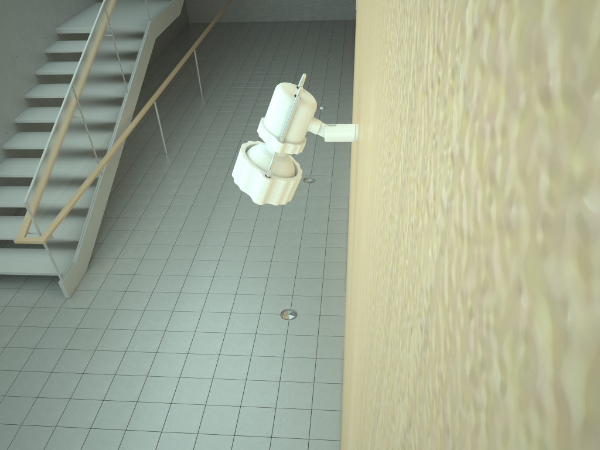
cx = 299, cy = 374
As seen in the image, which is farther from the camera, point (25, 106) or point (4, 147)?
point (25, 106)

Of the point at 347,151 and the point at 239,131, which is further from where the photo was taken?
the point at 239,131

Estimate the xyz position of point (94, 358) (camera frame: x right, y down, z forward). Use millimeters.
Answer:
(-2072, -158, 5008)

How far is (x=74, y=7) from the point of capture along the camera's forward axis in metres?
8.33

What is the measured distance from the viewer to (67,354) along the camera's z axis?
506cm

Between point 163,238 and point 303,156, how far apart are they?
9.60 feet

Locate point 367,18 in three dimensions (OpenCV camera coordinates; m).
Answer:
(0.07, -0.36, 0.50)

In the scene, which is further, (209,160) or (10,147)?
(209,160)

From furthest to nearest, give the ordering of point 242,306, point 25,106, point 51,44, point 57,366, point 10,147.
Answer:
point 51,44, point 25,106, point 10,147, point 242,306, point 57,366

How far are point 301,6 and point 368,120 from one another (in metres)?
16.5

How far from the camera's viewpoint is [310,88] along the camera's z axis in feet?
33.2

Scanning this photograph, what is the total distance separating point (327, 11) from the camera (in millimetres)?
13627

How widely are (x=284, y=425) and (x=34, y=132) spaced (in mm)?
5897

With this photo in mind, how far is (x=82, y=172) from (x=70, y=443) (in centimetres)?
342

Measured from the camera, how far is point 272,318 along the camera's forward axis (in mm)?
5326

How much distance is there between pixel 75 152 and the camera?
5.73m

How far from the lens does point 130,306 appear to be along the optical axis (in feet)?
18.2

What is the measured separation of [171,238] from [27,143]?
244 cm

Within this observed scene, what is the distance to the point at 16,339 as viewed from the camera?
17.2 feet

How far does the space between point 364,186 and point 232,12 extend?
16812 mm

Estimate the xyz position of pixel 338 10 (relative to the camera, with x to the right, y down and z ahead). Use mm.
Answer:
(1047, -9928, 13586)

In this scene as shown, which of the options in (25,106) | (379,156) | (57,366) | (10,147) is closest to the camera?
(379,156)

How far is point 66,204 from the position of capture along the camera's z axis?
5433mm
